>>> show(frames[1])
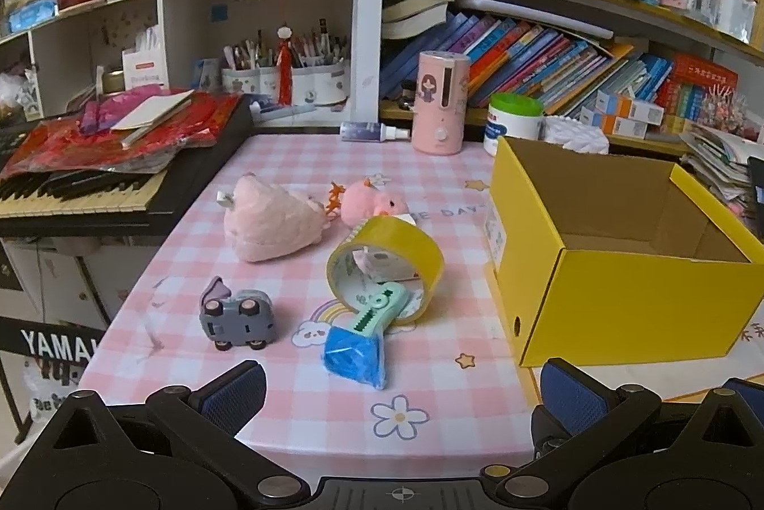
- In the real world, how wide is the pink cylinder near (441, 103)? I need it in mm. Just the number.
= 81
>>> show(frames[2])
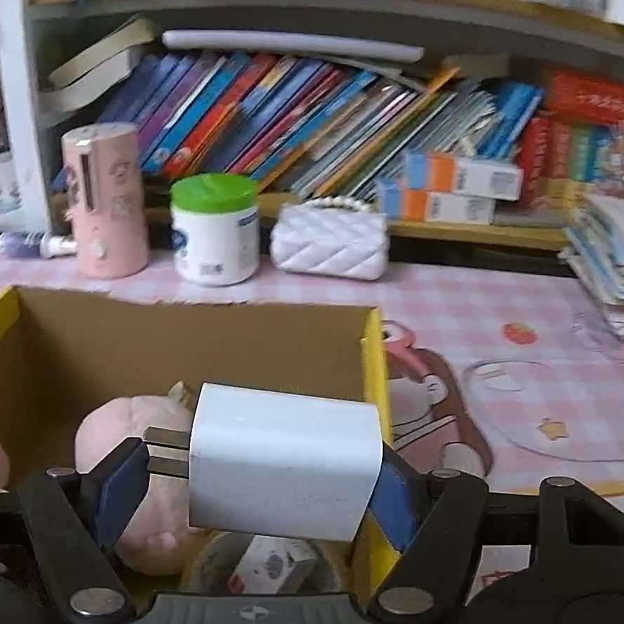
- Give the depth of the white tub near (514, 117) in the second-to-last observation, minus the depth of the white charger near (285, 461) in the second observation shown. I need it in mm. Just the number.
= 509
